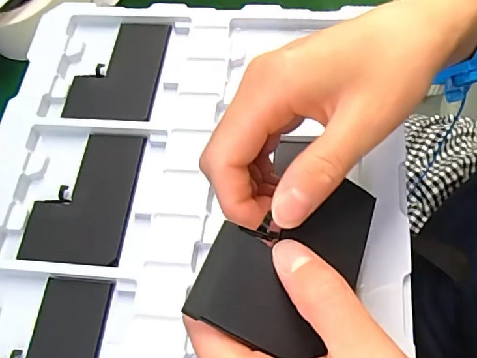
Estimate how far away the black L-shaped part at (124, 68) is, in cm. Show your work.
Edge pixels: (62, 116), (170, 26)
Actual size ≈ 10.6 cm
Size in the image = √((170 - 62)² + (116 - 26)²) = 141 px
Focal length ≈ 450 px
Distance from the camera = focal length × actual size / size in the image = 450 × 10.6 / 141 = 33.8 cm
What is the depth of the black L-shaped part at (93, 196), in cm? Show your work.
Edge pixels: (97, 134), (66, 263)
Actual size ≈ 8.8 cm
Size in the image = √((97 - 66)² + (263 - 134)²) = 133 px
Distance from the camera = focal length × actual size / size in the image = 450 × 8.8 / 133 = 29.8 cm
